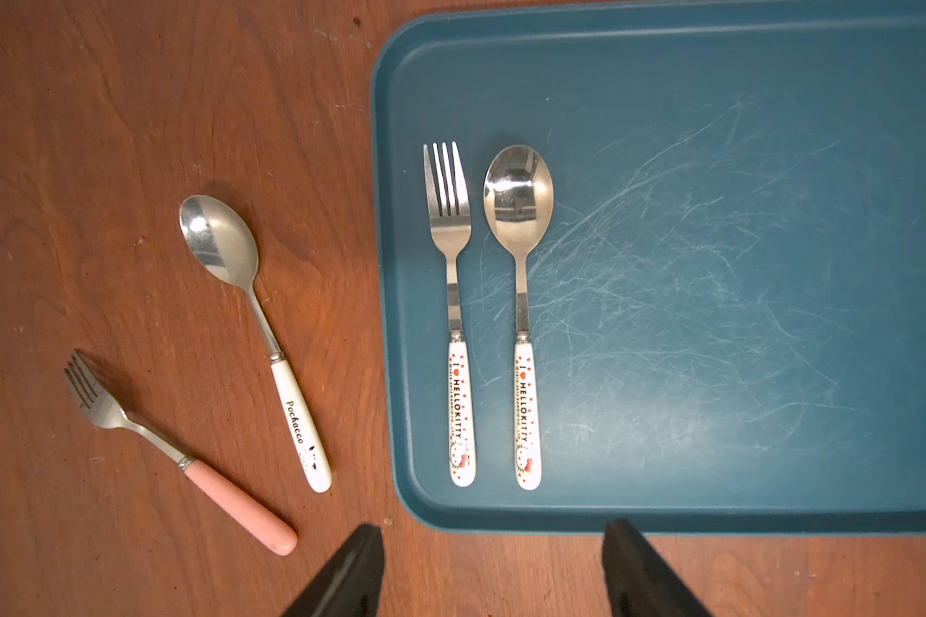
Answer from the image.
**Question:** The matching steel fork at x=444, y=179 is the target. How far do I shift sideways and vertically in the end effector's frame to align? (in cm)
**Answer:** left: 3.0 cm; up: 6.0 cm

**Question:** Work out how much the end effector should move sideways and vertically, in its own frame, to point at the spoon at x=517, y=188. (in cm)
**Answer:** right: 0.9 cm; up: 5.9 cm

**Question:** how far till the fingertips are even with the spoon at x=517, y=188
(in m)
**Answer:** ~0.131 m

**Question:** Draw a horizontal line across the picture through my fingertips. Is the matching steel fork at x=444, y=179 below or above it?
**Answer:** above

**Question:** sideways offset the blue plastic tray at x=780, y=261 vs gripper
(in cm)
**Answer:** right: 15.6 cm

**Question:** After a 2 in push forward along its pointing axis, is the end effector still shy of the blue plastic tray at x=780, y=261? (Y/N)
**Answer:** Y

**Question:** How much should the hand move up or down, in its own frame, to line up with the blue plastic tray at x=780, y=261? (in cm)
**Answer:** up: 2.2 cm

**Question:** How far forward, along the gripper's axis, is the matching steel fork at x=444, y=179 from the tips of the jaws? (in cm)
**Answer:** ~15.0 cm

